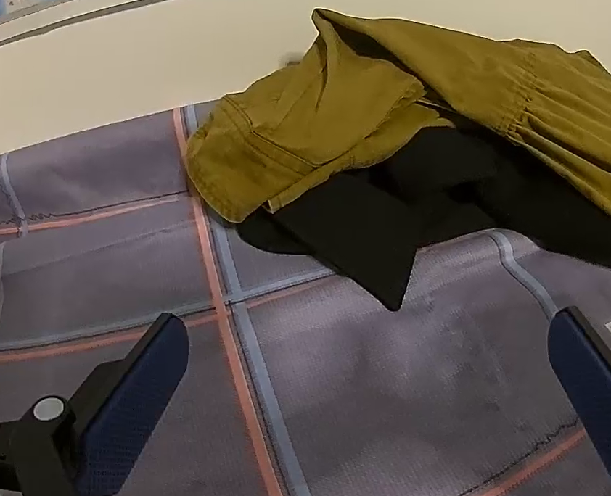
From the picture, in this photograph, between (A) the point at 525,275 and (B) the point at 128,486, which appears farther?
(A) the point at 525,275

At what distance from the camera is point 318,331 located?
0.23 metres

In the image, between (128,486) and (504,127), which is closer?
(128,486)

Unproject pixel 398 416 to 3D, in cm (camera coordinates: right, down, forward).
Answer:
(4.0, 7.8, 19.2)

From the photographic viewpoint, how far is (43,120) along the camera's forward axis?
0.34 m

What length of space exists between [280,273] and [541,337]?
0.492 feet

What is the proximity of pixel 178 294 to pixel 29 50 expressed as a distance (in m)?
0.25

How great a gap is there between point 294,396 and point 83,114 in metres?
0.30

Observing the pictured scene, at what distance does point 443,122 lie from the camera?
0.26 meters

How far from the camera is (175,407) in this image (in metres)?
0.20

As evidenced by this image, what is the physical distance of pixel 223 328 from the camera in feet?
0.78

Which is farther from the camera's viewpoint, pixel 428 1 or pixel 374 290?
pixel 428 1

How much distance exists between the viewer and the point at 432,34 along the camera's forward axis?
27.0cm

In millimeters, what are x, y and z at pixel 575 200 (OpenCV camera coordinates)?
(168, -26, 241)

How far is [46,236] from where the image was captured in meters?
0.30

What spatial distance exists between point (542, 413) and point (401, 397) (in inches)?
2.68

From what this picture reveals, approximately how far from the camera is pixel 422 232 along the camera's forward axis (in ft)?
0.86

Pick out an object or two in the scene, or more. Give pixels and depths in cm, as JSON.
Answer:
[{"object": "black garment", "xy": [408, 220], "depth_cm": 26.0}, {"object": "purple checked bed sheet", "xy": [365, 416], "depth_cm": 19.4}, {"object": "olive-brown garment", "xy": [546, 119], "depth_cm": 23.7}]
